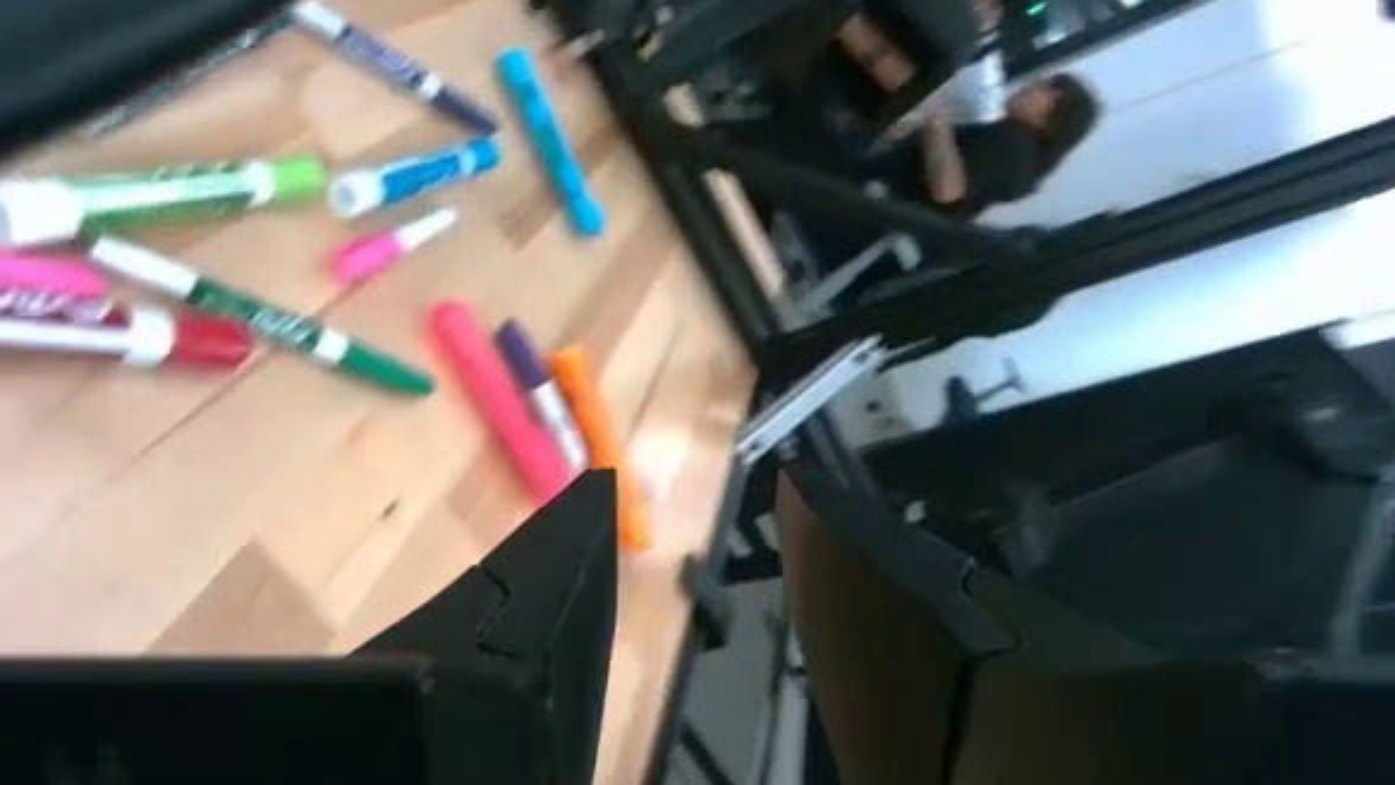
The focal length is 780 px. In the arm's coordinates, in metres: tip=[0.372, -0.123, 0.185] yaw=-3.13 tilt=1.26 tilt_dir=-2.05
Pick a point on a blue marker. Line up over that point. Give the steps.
Blue marker: pixel (515, 68)
Spot straight below the gripper: (56, 709)
Gap right in the picture ≈ 0.088 m
Gap up in the picture ≈ 0.384 m
Picture right, in the arm's axes = (cos(yaw), sin(yaw)) = (cos(-3.13), sin(-3.13)) = (-1.000, -0.012)
Picture up, in the arm's axes = (-sin(yaw), cos(yaw)) = (0.012, -1.000)
Move = gap right × picture right + gap up × picture up = 0.088 × (-1.000, -0.012) + 0.384 × (0.012, -1.000) = (-0.083, -0.385) m
Goal = tip + move = (0.372, -0.123) + (-0.083, -0.385) = (0.289, -0.508) m
Distance to move = √((-0.083)² + (-0.385)²) = 0.394 m
Lined up before the move (within 0.02 m)? 0.394 ≥ 0.02, so no
